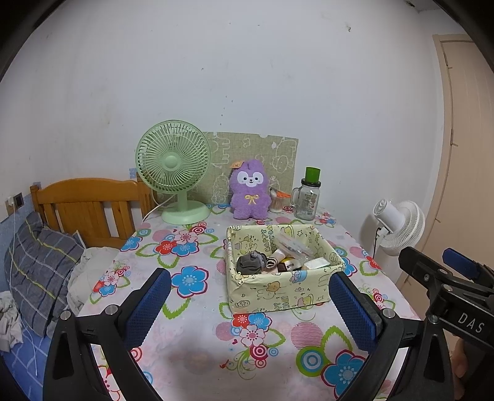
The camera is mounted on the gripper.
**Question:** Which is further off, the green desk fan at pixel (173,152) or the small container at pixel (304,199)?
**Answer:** My answer is the small container.

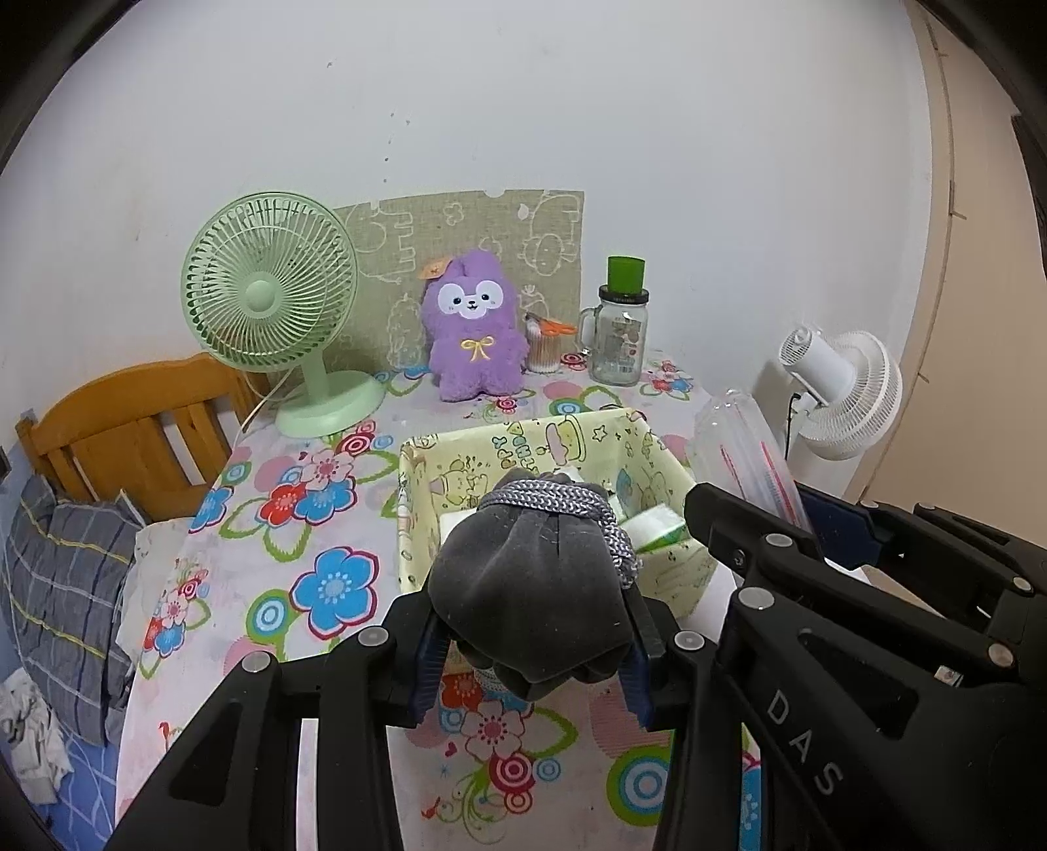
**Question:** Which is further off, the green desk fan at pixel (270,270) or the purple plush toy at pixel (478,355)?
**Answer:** My answer is the purple plush toy.

